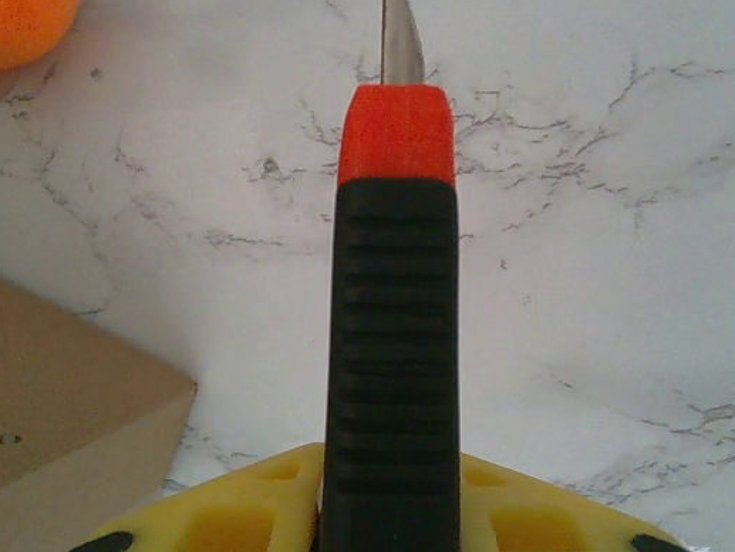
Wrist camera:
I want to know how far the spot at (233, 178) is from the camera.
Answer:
around 212 mm
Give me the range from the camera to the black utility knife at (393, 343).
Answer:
around 62 mm
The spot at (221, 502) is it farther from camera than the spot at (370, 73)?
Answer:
nope
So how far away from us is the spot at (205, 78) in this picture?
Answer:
around 213 mm
